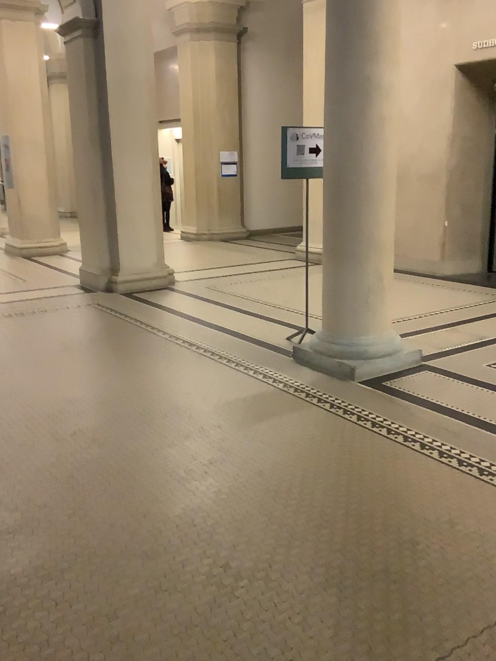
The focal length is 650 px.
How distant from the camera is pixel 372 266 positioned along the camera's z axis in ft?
15.4

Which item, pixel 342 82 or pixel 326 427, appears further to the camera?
pixel 342 82

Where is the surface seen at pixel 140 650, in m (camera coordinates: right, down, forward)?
(-0.34, 1.03, 2.14)

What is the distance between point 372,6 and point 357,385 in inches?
101

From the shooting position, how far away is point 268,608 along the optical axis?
91.5 inches

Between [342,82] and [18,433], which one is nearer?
[18,433]

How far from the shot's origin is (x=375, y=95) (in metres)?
4.38

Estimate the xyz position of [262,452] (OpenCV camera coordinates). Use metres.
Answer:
(0.08, 0.66, 3.54)

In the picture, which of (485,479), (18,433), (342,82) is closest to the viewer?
(485,479)

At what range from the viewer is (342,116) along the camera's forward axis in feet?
14.8

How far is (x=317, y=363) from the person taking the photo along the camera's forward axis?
489 centimetres

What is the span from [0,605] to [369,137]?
3543mm

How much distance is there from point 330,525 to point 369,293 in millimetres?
2287

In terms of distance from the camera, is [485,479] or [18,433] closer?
[485,479]

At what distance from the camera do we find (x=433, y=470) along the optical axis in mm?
3276

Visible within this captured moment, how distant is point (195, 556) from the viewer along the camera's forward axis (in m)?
2.63

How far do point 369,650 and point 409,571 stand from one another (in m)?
0.45

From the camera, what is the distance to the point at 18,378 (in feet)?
15.6

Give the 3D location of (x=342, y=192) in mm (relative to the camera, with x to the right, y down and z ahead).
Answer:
(686, -1004, 4676)

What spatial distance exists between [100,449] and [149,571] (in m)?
1.18

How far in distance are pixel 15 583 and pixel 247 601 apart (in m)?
0.87

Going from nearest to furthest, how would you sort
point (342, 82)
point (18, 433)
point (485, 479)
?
point (485, 479)
point (18, 433)
point (342, 82)

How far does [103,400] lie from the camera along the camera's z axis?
14.2ft
